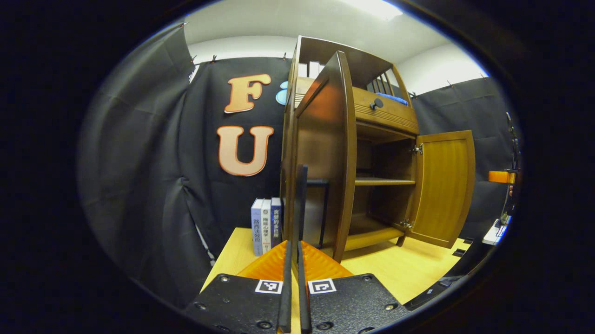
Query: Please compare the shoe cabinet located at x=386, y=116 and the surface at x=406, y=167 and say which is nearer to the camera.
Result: the shoe cabinet located at x=386, y=116
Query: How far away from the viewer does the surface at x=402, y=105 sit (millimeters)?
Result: about 461 mm
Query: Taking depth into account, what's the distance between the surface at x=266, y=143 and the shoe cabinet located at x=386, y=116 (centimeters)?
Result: about 62 cm
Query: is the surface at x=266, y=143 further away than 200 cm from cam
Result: no
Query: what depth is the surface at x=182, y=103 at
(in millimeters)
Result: about 669 mm
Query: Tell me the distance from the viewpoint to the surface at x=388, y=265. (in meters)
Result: about 0.38 m
